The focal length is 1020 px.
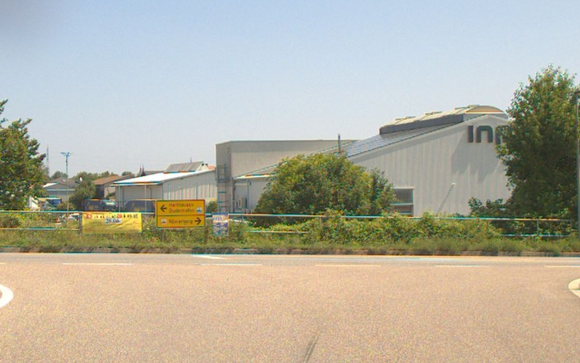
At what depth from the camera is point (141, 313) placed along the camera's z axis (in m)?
12.4

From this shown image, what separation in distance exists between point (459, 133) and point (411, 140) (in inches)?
147

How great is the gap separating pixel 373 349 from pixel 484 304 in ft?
16.5

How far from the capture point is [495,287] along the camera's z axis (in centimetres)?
1730

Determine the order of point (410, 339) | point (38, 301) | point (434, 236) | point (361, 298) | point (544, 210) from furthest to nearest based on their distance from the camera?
point (544, 210)
point (434, 236)
point (361, 298)
point (38, 301)
point (410, 339)

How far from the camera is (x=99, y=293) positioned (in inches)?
588

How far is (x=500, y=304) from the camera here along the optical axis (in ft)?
47.0

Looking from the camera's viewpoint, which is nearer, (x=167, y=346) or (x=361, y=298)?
(x=167, y=346)

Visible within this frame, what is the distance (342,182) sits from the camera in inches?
1981

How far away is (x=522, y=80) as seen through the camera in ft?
144

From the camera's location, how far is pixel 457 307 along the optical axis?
1394 cm

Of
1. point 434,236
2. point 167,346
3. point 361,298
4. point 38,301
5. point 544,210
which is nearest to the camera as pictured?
point 167,346

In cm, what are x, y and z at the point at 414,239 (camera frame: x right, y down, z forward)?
(438, 197, 3685)

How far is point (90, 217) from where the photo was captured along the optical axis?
36.2m

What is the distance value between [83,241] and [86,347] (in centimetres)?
2437

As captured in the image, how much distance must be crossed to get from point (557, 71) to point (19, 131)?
22105 mm

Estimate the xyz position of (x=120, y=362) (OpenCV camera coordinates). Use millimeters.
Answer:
(-1456, 1492, 8729)

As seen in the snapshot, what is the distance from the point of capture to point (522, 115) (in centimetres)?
4262

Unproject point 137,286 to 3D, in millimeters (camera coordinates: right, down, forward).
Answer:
(-2484, 1631, 16497)

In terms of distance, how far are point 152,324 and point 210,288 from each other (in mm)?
4956

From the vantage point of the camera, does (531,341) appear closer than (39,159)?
Yes

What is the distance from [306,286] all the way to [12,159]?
24.7m

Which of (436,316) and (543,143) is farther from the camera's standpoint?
(543,143)
